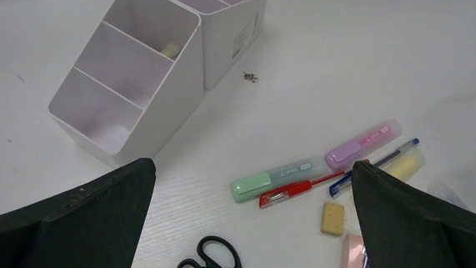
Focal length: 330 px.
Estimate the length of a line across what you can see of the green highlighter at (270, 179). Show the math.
True size ≈ 12.2 cm
Edges: (231, 193), (325, 161)
Size in the image = √((325 - 231)² + (193 - 161)²) = 99 px
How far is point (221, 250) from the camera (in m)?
0.340
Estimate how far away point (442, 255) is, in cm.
7.4
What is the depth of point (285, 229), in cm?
35.9
